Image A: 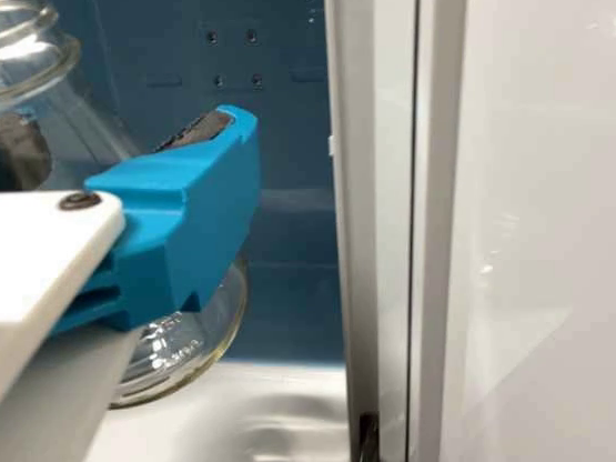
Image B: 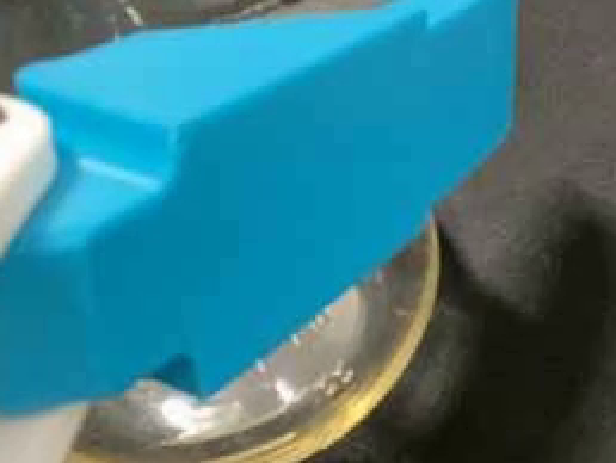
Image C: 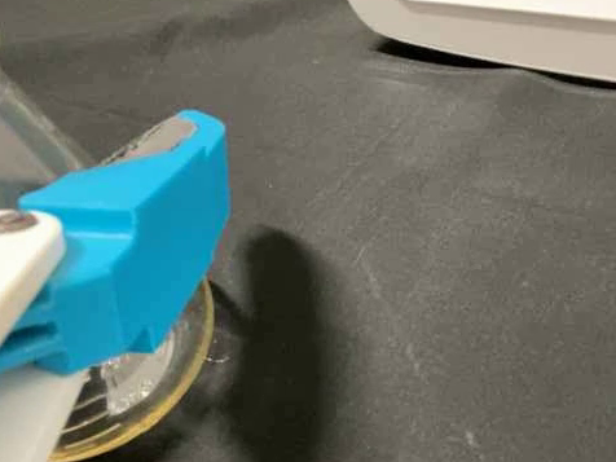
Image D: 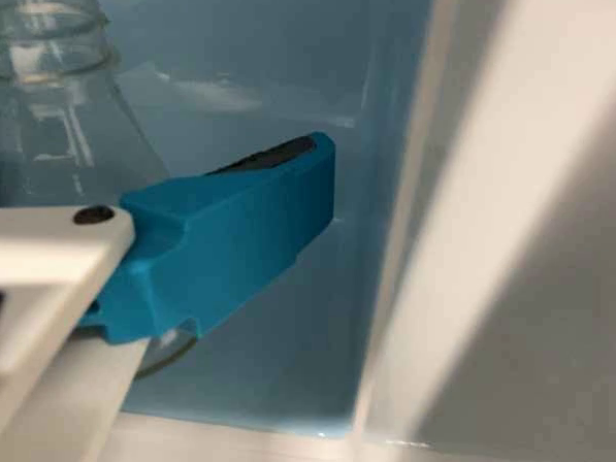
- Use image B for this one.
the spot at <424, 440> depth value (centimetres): 18.6
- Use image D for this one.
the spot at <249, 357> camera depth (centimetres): 18.5
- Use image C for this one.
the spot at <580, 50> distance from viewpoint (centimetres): 25.0
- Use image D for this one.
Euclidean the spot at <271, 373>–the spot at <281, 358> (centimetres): 0.8
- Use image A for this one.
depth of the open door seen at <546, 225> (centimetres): 9.0
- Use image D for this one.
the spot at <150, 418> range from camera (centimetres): 16.5
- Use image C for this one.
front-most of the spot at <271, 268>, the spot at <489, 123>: spot at <271, 268>
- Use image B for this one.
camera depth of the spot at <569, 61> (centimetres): 24.4
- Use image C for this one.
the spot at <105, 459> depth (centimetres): 16.2
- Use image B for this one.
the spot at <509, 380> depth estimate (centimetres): 19.0
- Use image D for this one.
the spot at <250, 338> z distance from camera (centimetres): 19.2
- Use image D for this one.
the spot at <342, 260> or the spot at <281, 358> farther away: spot at <342, 260>
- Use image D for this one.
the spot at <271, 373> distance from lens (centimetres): 17.9
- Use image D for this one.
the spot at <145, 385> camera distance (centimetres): 17.4
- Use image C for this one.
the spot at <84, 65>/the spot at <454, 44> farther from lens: spot at <84, 65>
